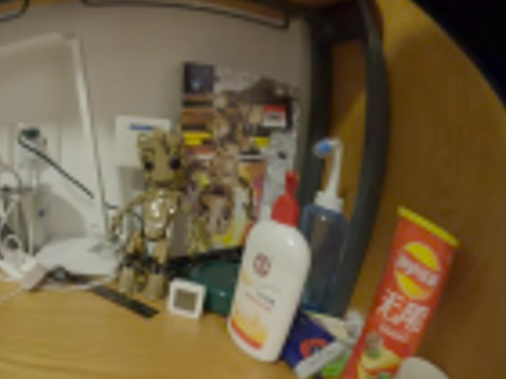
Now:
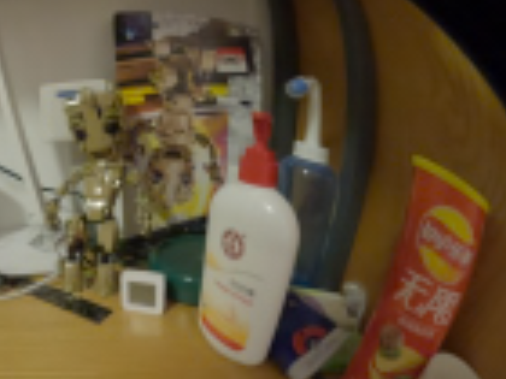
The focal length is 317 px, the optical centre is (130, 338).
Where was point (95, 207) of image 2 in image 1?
[153, 227]
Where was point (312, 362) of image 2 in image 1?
[314, 364]
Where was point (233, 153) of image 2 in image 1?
[267, 196]
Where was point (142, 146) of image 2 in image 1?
[195, 182]
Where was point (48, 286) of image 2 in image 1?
[105, 286]
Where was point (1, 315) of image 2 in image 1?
[64, 303]
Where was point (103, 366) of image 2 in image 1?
[150, 349]
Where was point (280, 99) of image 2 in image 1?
[311, 153]
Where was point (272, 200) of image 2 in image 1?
[294, 236]
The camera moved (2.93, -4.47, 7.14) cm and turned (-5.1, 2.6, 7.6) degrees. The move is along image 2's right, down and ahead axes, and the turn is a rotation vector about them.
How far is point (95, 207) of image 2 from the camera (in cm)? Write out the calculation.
Same point in image 1: (153, 227)
Lens distortion: too large to triangulate
Estimated depth ≈ 33.3 cm
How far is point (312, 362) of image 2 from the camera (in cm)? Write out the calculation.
Same point in image 1: (314, 364)
Lens distortion: too large to triangulate
Estimated depth ≈ 23.8 cm
